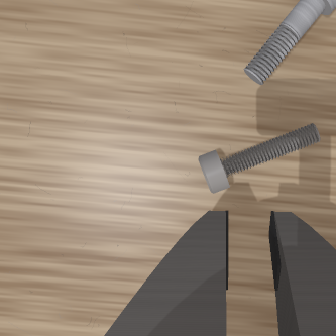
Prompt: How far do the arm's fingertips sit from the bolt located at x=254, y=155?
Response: approx. 5.7 cm

